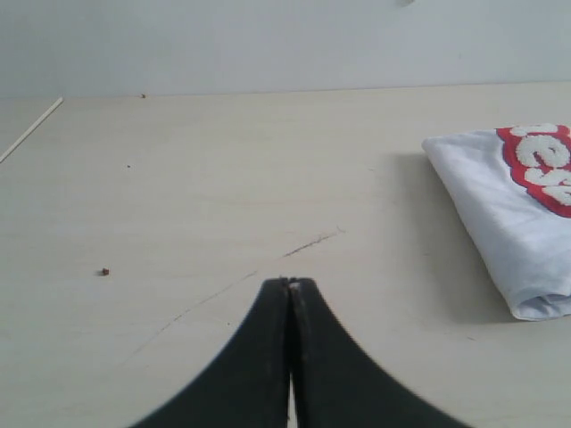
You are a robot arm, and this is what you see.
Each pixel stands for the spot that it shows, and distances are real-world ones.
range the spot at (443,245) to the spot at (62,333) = 30 centimetres
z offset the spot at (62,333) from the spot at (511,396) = 5 centimetres
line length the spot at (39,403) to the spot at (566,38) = 73 centimetres
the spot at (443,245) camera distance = 37 centimetres
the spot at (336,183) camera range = 46 centimetres
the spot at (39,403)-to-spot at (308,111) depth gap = 33 centimetres
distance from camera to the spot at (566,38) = 62 centimetres
